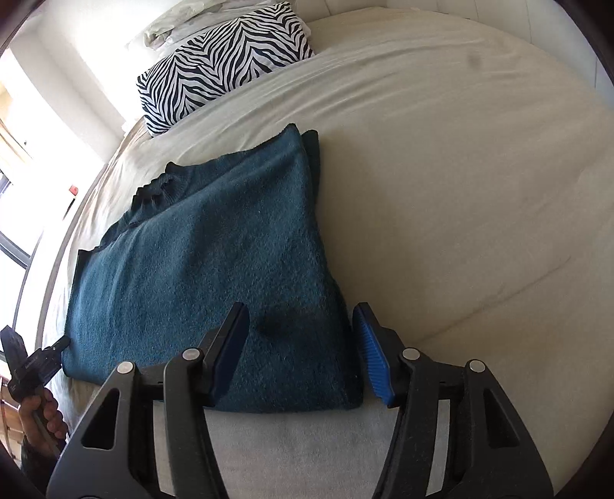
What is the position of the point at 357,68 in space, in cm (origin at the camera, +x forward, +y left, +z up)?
(31.6, -9.8, 31.0)

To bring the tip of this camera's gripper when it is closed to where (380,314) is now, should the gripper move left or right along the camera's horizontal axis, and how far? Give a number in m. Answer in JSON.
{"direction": "right", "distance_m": 0.049}

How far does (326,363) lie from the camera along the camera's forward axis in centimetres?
12.4

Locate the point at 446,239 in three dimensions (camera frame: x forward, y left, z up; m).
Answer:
(0.143, -0.102, 0.005)

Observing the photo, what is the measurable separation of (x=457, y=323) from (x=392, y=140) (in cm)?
17.9

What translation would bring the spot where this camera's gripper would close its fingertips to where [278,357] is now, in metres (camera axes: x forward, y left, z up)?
(0.006, 0.015, -0.032)

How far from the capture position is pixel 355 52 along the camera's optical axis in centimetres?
36.9

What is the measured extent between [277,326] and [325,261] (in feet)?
0.170

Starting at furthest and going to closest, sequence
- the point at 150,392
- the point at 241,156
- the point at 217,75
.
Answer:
the point at 217,75, the point at 241,156, the point at 150,392

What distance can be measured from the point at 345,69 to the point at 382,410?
1.529 ft

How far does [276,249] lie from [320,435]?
133 millimetres

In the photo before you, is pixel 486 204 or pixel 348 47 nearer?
pixel 486 204

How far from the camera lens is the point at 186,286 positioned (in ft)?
0.608

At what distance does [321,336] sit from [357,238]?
0.077 meters

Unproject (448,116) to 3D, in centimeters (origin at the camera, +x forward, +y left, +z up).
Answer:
(19.7, -16.3, 14.6)

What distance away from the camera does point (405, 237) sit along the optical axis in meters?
0.157

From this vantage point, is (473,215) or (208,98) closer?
(473,215)

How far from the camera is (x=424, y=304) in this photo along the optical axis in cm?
13.1

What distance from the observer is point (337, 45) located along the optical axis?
448 mm

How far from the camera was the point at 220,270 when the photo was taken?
0.594 feet

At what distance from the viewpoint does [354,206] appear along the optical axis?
0.613 feet

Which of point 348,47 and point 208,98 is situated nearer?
point 348,47

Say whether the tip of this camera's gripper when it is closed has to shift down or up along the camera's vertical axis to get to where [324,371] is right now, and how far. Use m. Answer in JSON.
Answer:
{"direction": "down", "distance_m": 0.035}

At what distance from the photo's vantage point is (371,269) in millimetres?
156

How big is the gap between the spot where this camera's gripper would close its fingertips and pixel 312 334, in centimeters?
1.7

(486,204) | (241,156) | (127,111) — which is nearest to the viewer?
(486,204)

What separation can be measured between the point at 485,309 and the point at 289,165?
20.5 cm
